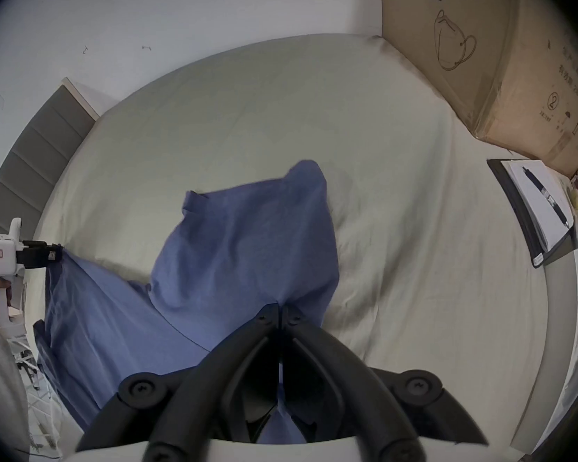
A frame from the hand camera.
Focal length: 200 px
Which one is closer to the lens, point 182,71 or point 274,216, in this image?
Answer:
point 274,216
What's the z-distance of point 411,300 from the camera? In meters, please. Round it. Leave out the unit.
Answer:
0.14
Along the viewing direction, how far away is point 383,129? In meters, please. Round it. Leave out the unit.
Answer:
0.22
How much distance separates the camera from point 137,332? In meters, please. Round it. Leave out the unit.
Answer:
0.16
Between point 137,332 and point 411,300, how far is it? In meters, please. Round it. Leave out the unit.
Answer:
0.28
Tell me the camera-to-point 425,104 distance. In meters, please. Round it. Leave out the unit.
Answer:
0.23
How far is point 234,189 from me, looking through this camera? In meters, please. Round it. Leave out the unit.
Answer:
0.20
